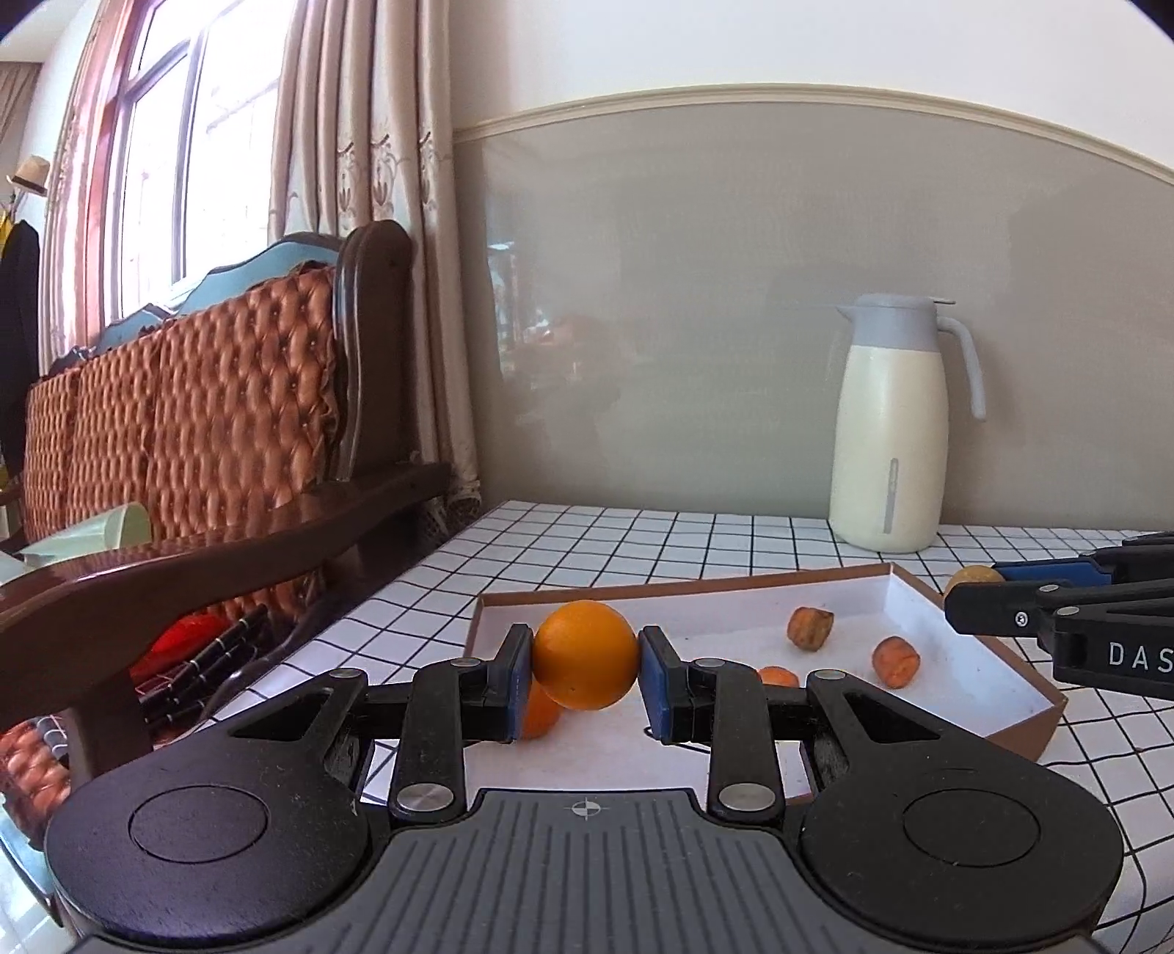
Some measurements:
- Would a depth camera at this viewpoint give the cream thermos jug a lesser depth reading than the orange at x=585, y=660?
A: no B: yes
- A
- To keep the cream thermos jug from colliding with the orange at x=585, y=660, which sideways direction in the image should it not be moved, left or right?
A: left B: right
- A
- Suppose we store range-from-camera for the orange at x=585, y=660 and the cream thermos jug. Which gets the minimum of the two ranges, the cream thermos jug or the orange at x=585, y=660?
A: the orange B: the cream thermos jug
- A
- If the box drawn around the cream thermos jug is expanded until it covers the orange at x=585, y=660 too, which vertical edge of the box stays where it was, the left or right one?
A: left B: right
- B
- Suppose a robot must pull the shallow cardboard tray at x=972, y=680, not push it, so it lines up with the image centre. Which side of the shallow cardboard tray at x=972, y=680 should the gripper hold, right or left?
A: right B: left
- B
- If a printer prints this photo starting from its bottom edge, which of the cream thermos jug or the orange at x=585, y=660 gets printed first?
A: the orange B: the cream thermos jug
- A
